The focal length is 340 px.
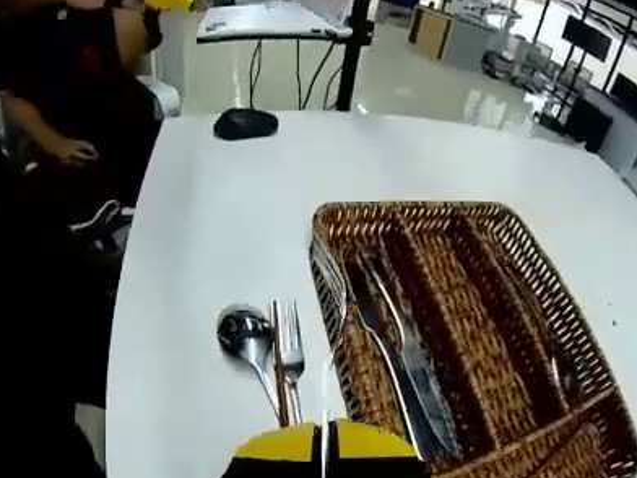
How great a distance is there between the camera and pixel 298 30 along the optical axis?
0.505 meters

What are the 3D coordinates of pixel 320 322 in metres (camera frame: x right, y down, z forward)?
(0.002, 0.074, 0.296)

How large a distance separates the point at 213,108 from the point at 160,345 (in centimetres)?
245.2

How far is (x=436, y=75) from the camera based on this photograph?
3800mm

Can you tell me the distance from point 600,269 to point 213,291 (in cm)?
55.7

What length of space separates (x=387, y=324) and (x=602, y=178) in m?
0.839

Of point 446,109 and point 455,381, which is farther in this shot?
point 446,109

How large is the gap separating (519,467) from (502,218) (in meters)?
0.291

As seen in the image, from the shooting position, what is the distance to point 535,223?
453 millimetres

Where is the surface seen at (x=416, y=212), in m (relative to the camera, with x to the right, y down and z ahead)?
(0.106, -0.030, 0.361)

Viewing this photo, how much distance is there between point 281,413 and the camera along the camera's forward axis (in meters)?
0.228

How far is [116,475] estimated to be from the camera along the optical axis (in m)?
0.171

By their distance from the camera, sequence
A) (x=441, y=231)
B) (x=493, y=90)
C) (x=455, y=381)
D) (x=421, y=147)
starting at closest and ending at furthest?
1. (x=455, y=381)
2. (x=441, y=231)
3. (x=421, y=147)
4. (x=493, y=90)

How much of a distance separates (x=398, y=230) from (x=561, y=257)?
284mm

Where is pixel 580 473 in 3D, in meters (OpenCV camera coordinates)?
(0.251, 0.215, 0.192)

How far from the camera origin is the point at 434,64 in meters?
4.239

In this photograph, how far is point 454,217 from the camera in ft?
1.219

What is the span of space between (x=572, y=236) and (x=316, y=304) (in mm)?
449

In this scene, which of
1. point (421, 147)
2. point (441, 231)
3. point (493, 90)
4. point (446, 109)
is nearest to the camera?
point (441, 231)

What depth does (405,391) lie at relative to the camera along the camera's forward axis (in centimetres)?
25.1

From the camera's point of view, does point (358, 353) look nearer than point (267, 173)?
Yes

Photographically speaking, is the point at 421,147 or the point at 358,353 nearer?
the point at 358,353

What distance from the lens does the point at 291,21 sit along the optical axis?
1.799 ft
